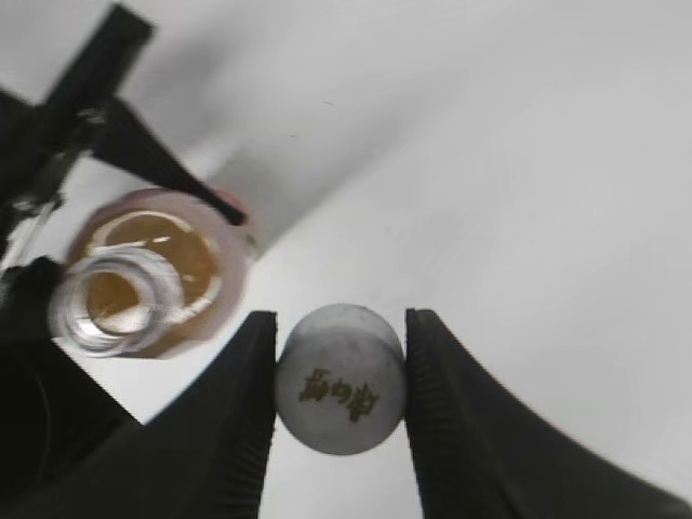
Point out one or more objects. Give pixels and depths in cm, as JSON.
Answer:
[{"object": "white cap", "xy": [341, 380], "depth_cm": 10.6}]

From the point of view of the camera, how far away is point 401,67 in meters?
0.354

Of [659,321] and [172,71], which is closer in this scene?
[172,71]

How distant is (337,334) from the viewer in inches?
4.25

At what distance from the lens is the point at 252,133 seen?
34.6 centimetres

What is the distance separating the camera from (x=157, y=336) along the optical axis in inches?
6.57

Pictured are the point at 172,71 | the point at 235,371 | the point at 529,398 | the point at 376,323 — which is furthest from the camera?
the point at 529,398

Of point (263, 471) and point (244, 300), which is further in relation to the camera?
point (244, 300)

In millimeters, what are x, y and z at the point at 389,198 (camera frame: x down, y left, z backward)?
(-28, -28, -361)

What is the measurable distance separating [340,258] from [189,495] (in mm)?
303

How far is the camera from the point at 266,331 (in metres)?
0.106

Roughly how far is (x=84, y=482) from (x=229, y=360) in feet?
0.111

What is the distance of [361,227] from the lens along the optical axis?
361 mm

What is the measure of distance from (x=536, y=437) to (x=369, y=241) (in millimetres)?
292

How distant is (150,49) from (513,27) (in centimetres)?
23.7

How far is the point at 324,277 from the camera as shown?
0.361 m

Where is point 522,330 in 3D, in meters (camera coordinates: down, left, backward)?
(0.065, -0.125, -0.381)

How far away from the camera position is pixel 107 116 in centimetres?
20.9
